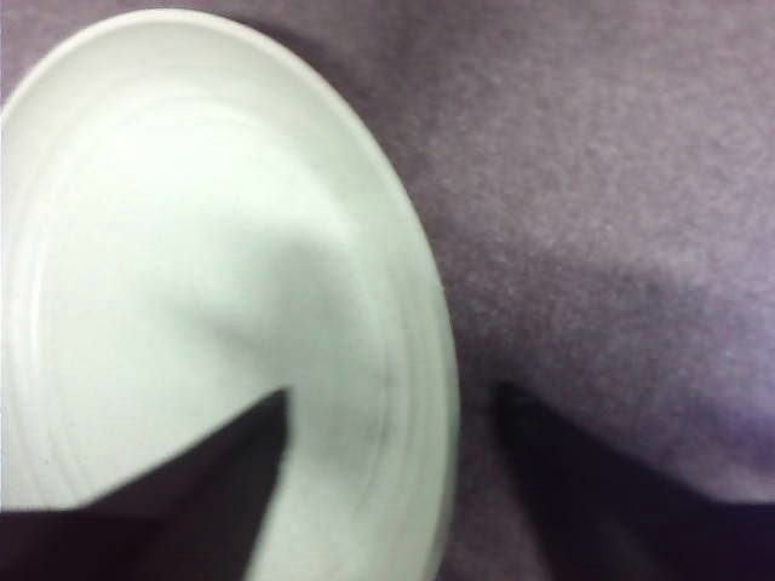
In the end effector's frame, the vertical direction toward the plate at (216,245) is up.
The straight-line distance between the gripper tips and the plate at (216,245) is 0.07 m.
